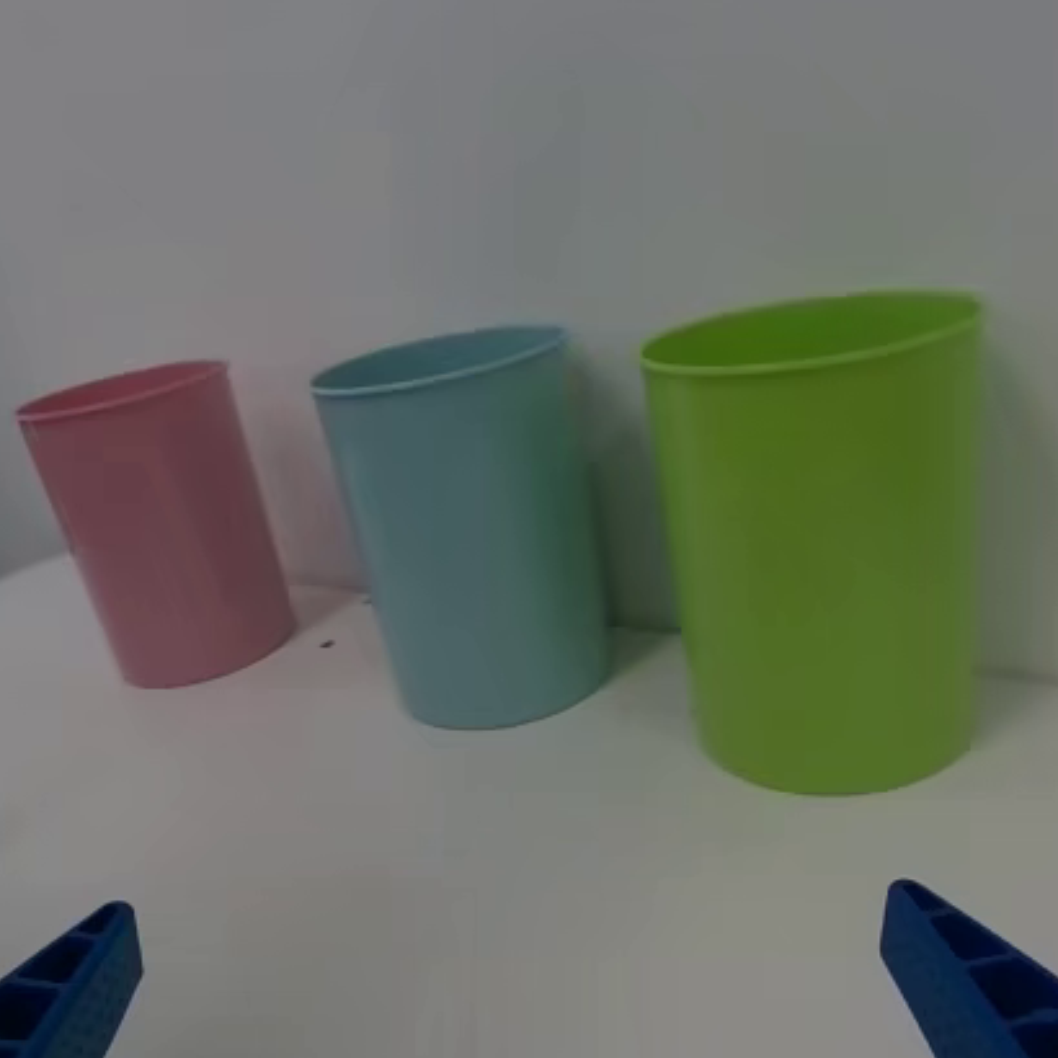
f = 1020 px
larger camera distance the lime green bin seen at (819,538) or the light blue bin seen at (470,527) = the light blue bin
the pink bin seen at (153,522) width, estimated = 14.2cm
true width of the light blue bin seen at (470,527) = 14.3cm
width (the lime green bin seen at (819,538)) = 13.8cm
